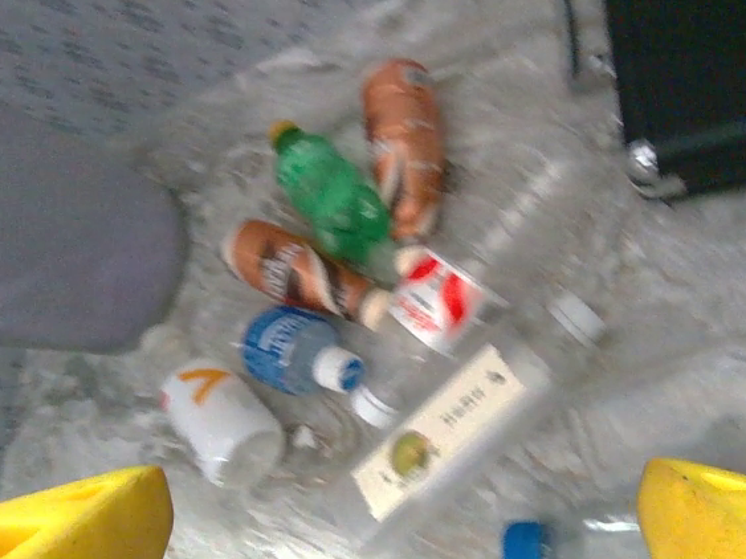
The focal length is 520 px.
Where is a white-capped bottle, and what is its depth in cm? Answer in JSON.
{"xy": [233, 436], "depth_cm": 38.4}
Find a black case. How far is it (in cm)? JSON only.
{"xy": [717, 53], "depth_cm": 26.4}
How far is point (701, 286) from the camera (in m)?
0.30
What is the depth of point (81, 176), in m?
0.49
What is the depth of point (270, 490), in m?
0.43
